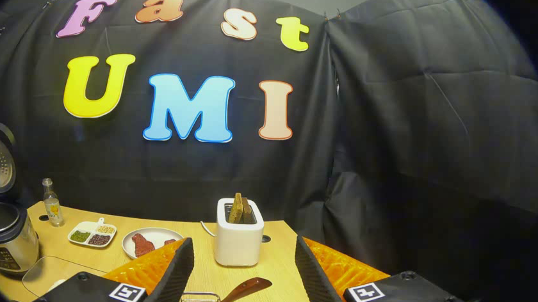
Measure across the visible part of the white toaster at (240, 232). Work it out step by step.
Actual size ≈ 11.2 cm
Edge pixels: (216, 230), (262, 235)
Size in the image = √((262 − 216)² + (235 − 230)²) = 46 px
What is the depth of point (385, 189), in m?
0.67
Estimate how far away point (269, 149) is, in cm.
88.6
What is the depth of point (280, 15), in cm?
87.7
